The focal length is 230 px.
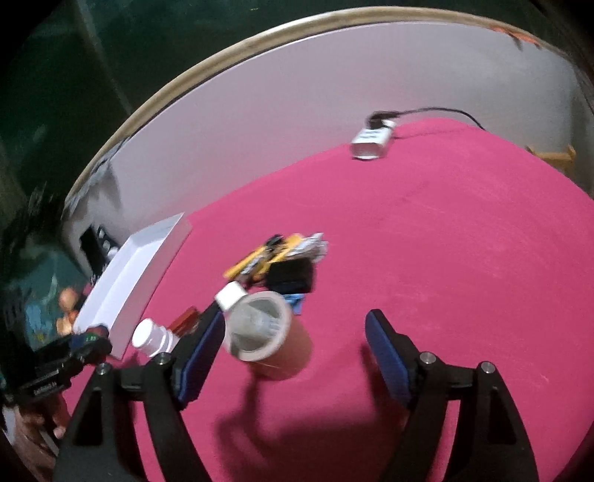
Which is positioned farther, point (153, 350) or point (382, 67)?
point (382, 67)

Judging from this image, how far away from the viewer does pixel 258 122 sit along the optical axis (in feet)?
1.293

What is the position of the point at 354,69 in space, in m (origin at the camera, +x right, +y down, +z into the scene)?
(0.118, -0.353, 0.329)

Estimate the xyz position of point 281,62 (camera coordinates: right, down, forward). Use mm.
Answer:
(-23, -352, 320)

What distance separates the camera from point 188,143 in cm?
40.6

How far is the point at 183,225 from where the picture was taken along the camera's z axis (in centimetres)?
40.4

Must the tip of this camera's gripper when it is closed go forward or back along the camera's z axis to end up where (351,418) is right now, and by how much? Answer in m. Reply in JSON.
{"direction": "back", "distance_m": 0.018}

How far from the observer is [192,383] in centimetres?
6.8

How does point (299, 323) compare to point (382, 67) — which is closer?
point (299, 323)

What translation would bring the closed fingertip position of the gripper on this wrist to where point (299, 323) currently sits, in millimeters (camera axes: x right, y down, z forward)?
(3, 12, 17)

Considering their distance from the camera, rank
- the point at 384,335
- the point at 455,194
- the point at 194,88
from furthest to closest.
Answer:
the point at 194,88 → the point at 455,194 → the point at 384,335

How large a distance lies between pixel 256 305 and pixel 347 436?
107mm

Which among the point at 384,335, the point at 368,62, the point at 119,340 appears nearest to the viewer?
the point at 384,335

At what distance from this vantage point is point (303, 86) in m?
0.353

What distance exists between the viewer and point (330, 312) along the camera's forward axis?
0.578 feet

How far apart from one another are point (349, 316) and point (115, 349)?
1.050 feet

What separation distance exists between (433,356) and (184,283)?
1.033 feet

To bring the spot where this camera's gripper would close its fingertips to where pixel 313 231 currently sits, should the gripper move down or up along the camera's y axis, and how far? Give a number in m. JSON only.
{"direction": "up", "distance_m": 0.058}

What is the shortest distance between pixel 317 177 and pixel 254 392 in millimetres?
316

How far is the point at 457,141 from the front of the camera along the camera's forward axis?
269 millimetres

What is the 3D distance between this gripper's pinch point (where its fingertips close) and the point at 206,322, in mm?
52

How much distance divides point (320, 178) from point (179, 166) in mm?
316

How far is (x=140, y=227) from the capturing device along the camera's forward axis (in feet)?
1.711

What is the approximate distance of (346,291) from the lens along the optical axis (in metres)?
0.184

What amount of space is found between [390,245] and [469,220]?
8.8 cm

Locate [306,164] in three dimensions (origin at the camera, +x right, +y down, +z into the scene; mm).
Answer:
(25, -166, 419)

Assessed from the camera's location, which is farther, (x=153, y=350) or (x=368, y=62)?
(x=368, y=62)
